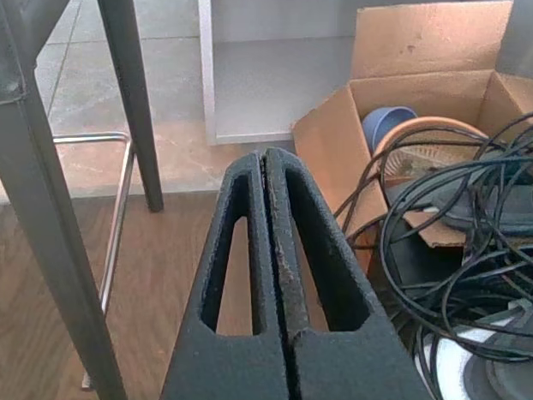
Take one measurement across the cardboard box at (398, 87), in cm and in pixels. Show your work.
True size ~ 36.3 cm
Edge pixels: (293, 134), (501, 41)
Size in the image = sqrt((501 - 293)**2 + (134 - 41)**2) = 228 px
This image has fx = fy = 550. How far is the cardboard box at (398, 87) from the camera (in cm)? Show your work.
Depth = focal length * true size / size in the image = 550 * 36.3 / 228 = 87.6 cm
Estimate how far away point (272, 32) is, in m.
1.219
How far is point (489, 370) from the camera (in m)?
0.472
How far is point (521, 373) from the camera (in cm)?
45.8
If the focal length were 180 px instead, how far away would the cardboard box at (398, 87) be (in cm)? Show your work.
Depth = focal length * true size / size in the image = 180 * 36.3 / 228 = 28.7 cm
